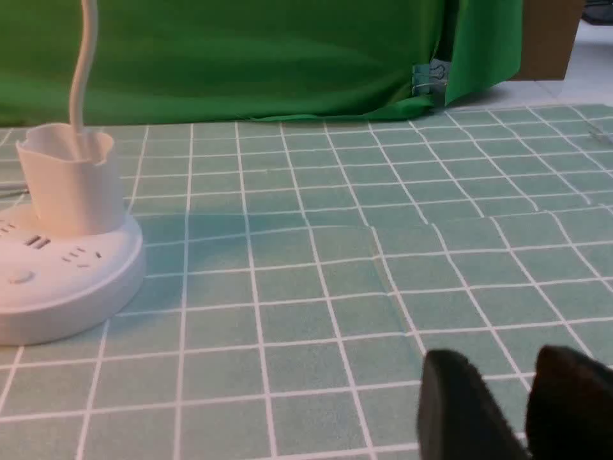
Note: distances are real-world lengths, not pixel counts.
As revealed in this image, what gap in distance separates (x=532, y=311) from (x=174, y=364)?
22.4 cm

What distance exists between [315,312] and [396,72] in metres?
0.334

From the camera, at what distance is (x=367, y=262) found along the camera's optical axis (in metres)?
0.414

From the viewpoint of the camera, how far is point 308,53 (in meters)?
0.585

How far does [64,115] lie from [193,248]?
0.890 ft

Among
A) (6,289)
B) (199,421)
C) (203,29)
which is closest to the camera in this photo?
(199,421)

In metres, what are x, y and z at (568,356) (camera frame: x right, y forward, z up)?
(0.050, 0.113, -0.024)

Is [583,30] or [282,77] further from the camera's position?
[583,30]

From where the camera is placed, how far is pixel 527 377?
32.9 cm

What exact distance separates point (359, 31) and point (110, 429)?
440 millimetres

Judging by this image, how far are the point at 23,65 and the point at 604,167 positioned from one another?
560 millimetres

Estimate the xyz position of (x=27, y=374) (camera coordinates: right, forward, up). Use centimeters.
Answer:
(-15.7, 31.8, -8.1)

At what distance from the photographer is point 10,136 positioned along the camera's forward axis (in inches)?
22.54

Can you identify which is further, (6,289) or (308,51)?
(308,51)

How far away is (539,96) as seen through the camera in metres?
0.692

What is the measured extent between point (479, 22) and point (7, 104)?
1.575 ft

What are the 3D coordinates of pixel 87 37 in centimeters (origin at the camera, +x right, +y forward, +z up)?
(-12.0, 31.3, 10.6)

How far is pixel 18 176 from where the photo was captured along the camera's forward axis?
1.656 feet

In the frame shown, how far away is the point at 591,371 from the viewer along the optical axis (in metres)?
0.107

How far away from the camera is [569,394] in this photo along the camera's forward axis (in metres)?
0.111

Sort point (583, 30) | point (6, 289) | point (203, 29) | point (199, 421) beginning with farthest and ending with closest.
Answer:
point (583, 30) > point (203, 29) > point (6, 289) > point (199, 421)

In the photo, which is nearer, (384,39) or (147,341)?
(147,341)

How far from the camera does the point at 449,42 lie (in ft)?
1.956
